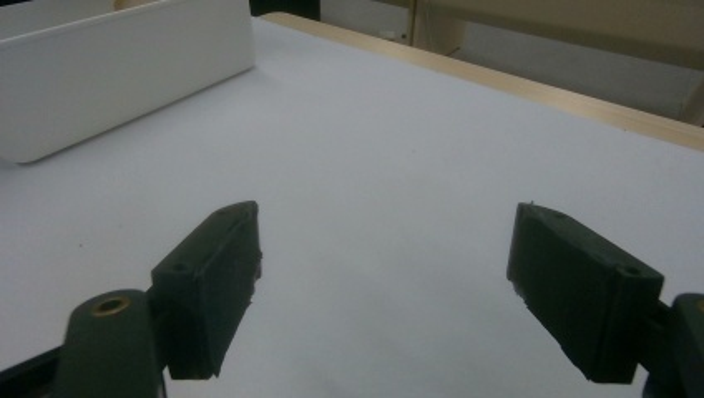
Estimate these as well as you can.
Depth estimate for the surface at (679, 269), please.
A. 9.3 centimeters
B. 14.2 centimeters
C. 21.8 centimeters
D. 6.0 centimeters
C

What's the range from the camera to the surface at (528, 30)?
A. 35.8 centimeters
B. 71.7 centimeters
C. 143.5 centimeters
C

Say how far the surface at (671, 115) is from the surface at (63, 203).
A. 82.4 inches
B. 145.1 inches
A

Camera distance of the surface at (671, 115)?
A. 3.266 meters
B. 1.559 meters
B

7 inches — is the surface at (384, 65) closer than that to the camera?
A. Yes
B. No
B

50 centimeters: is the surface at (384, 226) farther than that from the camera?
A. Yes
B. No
B

